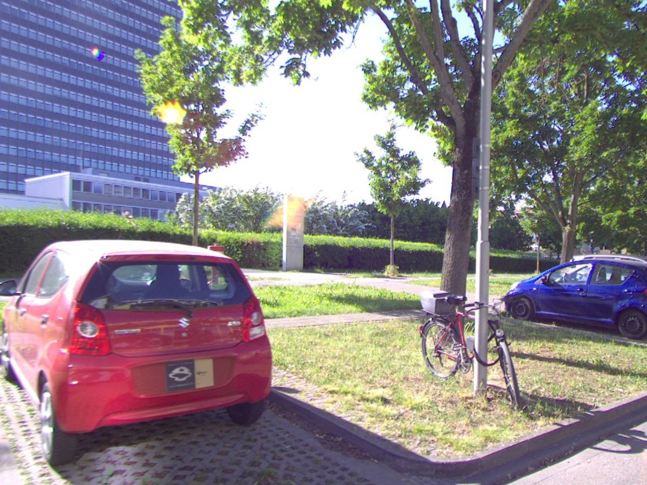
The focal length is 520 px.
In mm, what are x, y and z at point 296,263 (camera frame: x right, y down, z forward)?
(-1188, 893, 23744)

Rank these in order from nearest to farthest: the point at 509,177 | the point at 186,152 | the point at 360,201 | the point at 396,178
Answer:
1. the point at 186,152
2. the point at 396,178
3. the point at 509,177
4. the point at 360,201

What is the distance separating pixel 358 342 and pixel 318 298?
4.03 metres

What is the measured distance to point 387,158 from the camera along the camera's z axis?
22694mm

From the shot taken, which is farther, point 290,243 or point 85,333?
point 290,243

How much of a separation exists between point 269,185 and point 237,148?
34.7 metres

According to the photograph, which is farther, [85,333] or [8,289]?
[8,289]

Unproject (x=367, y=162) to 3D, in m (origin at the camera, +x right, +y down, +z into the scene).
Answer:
(1.98, -3.36, 23.05)

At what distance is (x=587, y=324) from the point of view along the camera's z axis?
10749mm

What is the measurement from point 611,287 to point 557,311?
3.99 ft

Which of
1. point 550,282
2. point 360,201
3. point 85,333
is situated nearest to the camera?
point 85,333

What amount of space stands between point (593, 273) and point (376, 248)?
58.6 feet

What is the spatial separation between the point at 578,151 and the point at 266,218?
31.9m

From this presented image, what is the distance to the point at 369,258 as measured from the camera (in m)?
27.5

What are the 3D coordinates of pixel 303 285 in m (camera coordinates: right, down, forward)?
(-0.53, 1.12, 14.42)

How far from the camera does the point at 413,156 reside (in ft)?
70.9

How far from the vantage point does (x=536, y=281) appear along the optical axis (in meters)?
11.1

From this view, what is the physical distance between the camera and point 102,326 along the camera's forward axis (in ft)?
11.6

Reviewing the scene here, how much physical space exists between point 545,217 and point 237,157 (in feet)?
94.1

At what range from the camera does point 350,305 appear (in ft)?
36.2

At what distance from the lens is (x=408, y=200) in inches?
878

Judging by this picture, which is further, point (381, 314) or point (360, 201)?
point (360, 201)

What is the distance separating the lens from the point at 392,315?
9921mm
